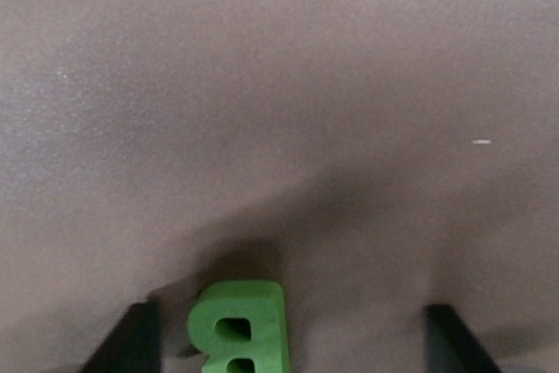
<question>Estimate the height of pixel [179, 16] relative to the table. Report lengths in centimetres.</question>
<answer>0.0 centimeters.</answer>
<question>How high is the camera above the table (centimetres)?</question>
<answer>12.9 centimeters.</answer>
